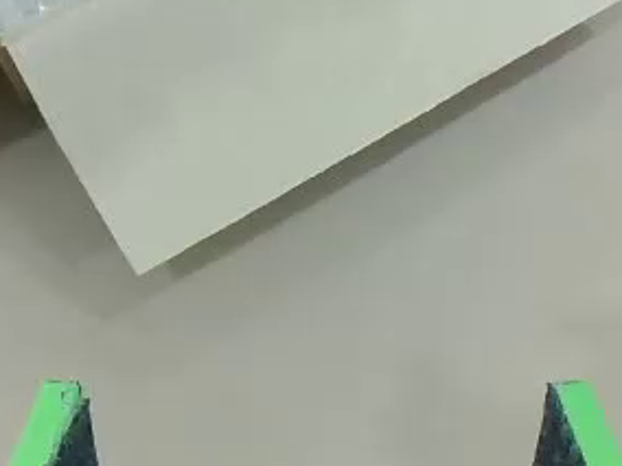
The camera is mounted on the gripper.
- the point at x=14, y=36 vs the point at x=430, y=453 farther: the point at x=430, y=453
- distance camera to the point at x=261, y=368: 41.4 centimeters
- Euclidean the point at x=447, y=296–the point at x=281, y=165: 12.4 centimeters
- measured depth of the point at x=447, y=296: 43.5 centimeters
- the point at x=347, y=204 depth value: 43.3 centimeters
